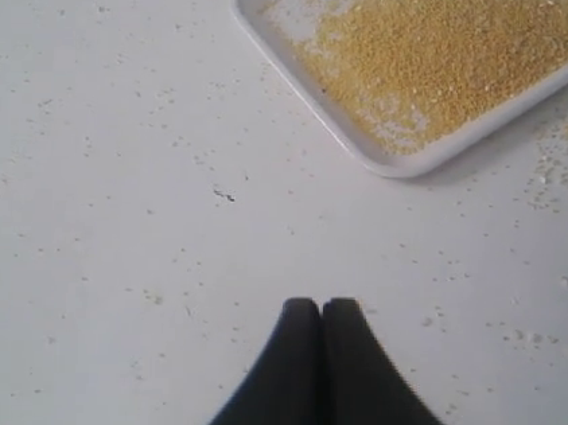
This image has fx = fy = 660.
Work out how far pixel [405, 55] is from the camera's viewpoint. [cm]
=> I'd say 40.9 centimeters.
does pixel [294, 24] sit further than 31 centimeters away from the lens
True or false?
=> true
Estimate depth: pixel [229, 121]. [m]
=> Around 0.404 meters.
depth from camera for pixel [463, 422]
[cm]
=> Looks like 30.6 centimeters.
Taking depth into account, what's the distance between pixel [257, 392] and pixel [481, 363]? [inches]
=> That's roughly 10.1 inches.
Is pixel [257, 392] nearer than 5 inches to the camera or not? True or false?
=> true
